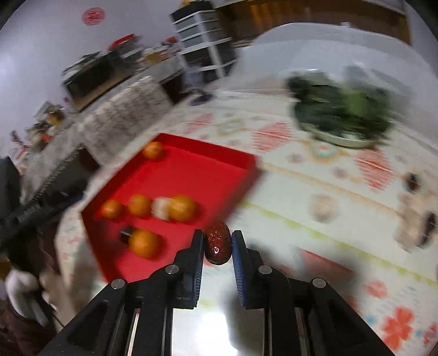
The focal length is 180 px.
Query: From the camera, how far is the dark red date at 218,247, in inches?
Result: 4.2 in.
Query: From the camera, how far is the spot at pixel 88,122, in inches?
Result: 20.0 in.
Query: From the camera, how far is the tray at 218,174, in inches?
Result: 10.2 in.
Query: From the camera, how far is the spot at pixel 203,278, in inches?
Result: 6.4 in.
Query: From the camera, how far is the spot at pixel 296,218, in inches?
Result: 7.2 in.
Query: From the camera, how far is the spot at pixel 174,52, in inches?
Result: 50.6 in.
